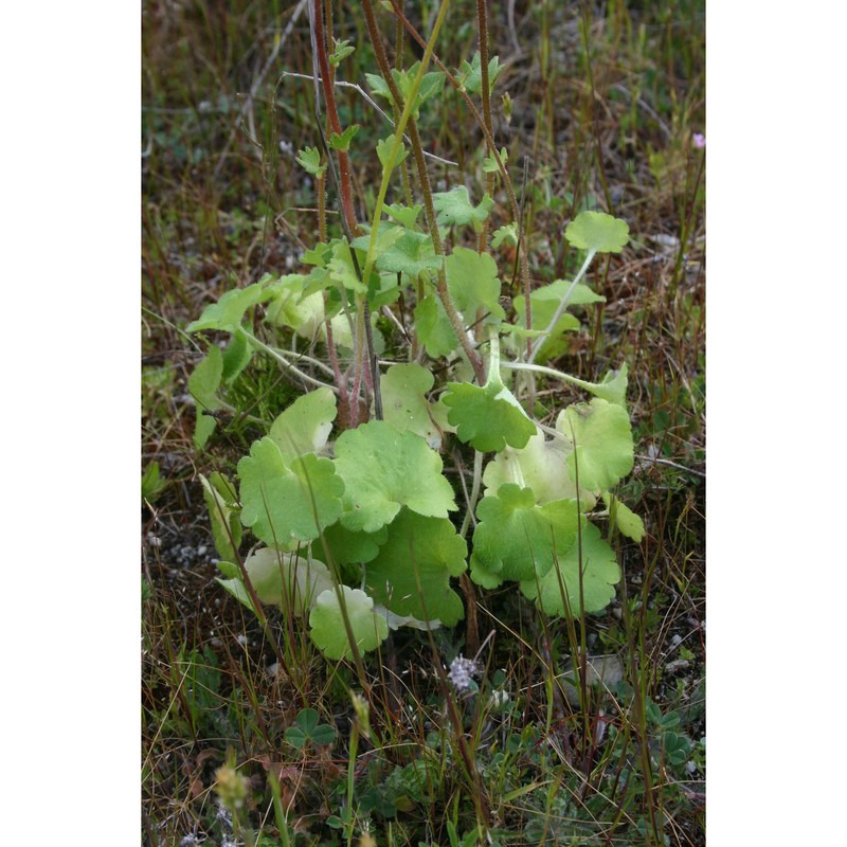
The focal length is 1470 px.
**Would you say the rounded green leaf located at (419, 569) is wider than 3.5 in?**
No.

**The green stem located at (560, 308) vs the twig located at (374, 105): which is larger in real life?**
The twig.

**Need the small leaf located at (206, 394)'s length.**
1.9 in.

